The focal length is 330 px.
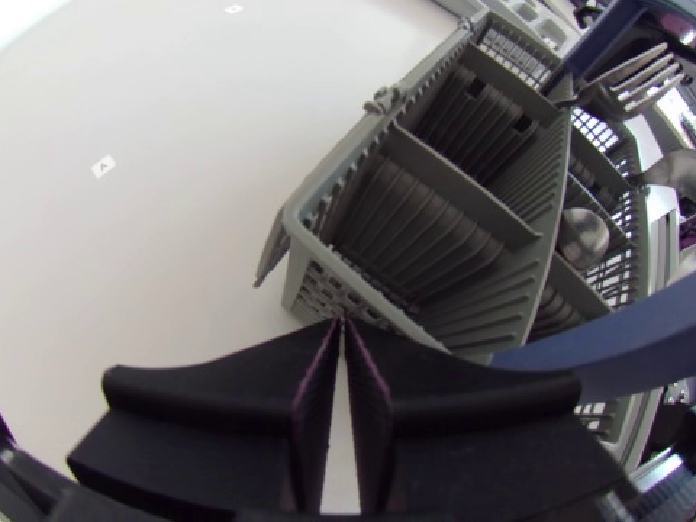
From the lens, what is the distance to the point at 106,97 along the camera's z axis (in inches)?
8.01

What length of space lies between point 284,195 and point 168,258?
0.286 ft

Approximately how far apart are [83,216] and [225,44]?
20.8 centimetres

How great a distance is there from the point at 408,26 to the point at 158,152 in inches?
13.04

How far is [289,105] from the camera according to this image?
24.1cm

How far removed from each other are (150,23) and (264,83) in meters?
0.185

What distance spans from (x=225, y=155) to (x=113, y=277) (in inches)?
4.49

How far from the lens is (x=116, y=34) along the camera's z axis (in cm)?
23.0

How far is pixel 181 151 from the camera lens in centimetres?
20.5

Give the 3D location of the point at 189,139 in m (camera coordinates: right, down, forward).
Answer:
(-0.117, -0.088, 0.210)

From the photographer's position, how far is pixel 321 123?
0.792ft

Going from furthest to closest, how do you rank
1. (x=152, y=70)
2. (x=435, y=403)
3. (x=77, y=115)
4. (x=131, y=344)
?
(x=152, y=70) → (x=77, y=115) → (x=131, y=344) → (x=435, y=403)

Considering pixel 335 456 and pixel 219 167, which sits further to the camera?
pixel 219 167

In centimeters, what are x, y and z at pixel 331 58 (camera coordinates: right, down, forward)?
(-1.5, -19.4, 27.3)

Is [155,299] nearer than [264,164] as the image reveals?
Yes

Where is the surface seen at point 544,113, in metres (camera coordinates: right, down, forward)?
(0.140, -0.101, 0.184)

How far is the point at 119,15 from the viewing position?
240mm

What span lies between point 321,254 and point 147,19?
379mm

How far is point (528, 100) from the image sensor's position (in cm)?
18.2

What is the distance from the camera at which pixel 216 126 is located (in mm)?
219

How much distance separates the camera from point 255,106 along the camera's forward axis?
0.233 metres

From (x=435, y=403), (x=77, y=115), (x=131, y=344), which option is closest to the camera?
(x=435, y=403)

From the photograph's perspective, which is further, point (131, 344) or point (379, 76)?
point (379, 76)
